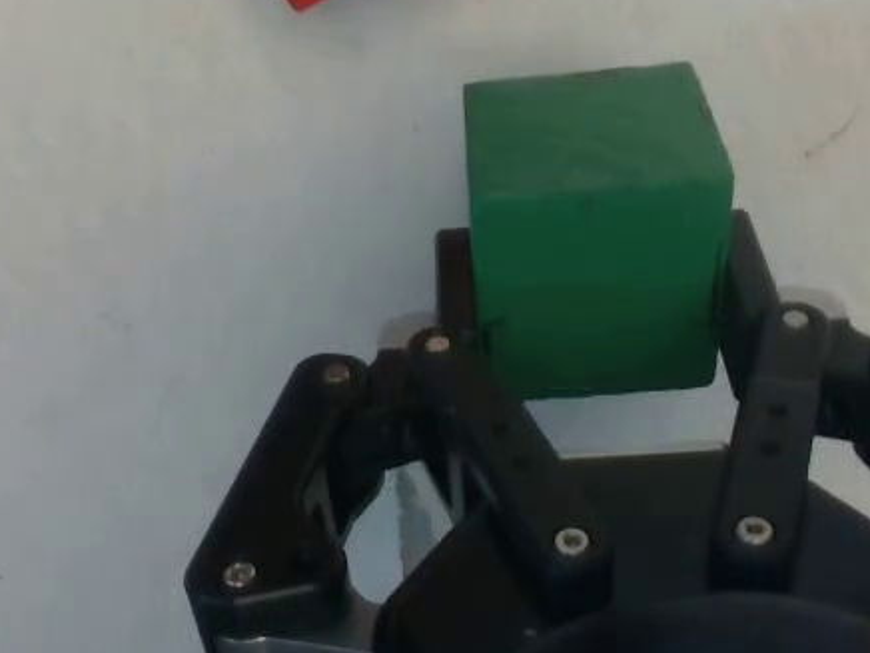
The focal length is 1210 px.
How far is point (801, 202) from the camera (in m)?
0.35
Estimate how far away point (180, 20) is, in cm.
33.5
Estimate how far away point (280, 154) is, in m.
0.35
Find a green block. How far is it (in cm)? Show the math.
Position in the image: (627, 230)
Edges: (471, 240), (730, 222)
Apparent size = sqrt((730 - 471)**2 + (240 - 222)**2) = 260 px
Real size ~ 4.2 cm
Depth = focal length * real size / apparent size = 1210 * 4.2 / 260 = 19.5 cm
